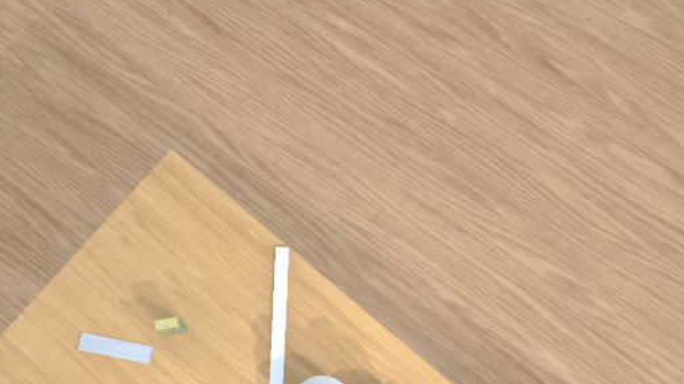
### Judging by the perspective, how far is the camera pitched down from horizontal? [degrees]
76 deg

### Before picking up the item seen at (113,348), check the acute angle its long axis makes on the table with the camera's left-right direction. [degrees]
10 deg

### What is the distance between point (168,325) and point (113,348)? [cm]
11.1 cm

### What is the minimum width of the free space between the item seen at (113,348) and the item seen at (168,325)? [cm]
2.0 cm

